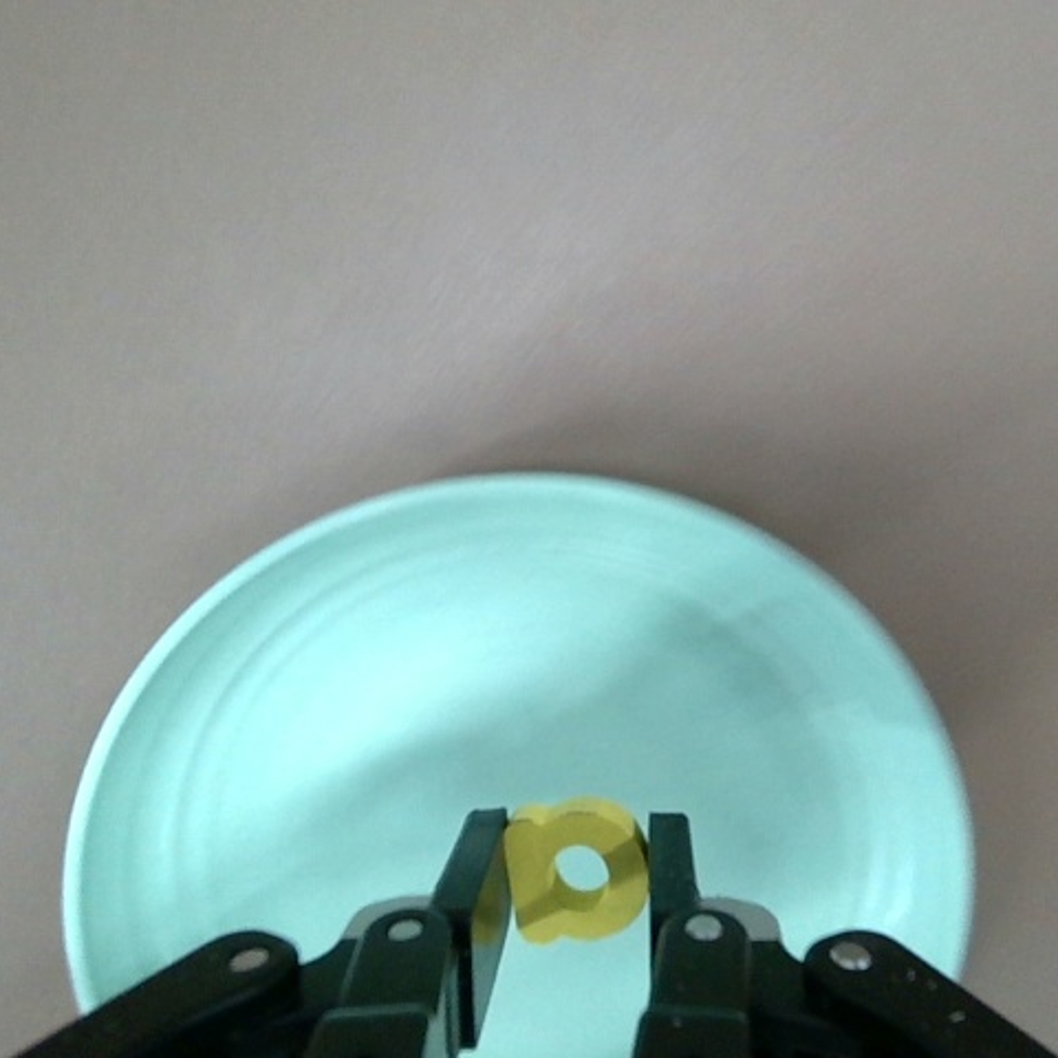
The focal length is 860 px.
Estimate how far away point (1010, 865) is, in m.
0.222
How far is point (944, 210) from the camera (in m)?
0.193
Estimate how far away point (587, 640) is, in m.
0.199
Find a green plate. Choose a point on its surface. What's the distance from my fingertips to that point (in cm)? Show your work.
Where the fingertips would meet: at (574, 861), depth ≈ 16.4 cm
Green plate: at (461, 644), depth ≈ 19.7 cm
Ahead = object depth - fingertip depth = 19.7 - 16.4 = 3.3 cm
Right of the fingertips ≈ -2.8 cm
Down from the fingertips ≈ -3.8 cm
Total distance = √(ahead² + right² + down²) = √(3.3² + (-2.8)² + (-3.8)²) = 5.8 cm
